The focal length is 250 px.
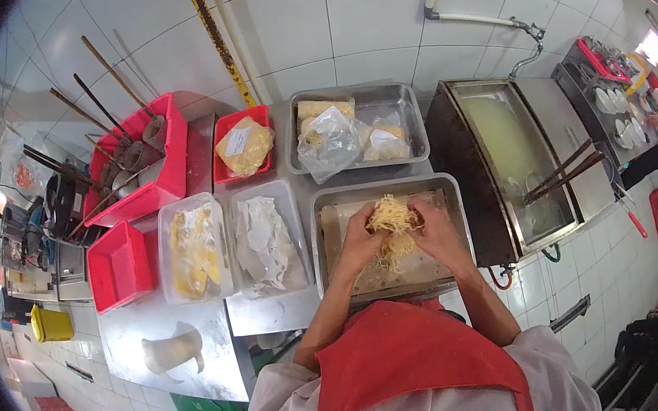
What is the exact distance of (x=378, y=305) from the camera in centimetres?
40.8

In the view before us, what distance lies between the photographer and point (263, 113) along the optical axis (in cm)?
68.6

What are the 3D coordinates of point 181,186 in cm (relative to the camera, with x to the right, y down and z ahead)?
(-44.7, -5.4, 66.6)

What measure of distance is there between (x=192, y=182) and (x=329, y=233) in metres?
0.453

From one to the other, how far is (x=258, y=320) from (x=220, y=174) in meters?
0.405

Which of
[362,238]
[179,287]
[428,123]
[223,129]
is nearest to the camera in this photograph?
[362,238]

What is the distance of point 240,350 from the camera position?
559mm

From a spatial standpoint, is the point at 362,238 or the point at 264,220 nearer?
the point at 362,238

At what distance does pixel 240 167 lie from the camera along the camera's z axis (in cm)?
61.7

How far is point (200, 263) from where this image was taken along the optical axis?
0.524 m

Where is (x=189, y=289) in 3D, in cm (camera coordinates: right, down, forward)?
(-33.4, 20.0, 50.9)

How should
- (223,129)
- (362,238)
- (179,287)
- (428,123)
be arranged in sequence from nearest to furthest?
(362,238) → (179,287) → (223,129) → (428,123)

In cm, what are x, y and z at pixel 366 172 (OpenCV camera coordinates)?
(9.2, -8.1, 61.9)

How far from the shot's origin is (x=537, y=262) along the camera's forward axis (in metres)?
1.140

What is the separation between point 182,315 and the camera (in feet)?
1.854

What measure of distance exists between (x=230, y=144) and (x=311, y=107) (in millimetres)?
244

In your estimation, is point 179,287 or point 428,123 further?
point 428,123

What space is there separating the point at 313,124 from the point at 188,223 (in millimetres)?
406

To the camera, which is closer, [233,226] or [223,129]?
[233,226]

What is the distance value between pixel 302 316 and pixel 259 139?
1.464 ft

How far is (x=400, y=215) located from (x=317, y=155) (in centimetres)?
26.0

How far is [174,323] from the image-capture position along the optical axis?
0.559 m

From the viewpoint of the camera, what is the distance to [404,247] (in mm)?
559
